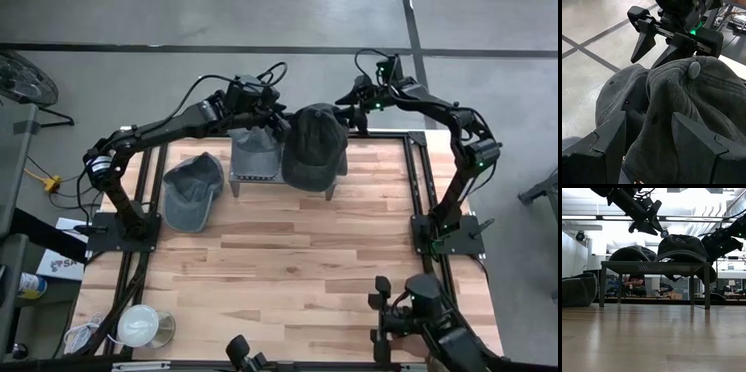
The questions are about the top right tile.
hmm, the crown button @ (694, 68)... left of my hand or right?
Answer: right
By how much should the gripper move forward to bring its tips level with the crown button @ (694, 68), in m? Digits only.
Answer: 0.062
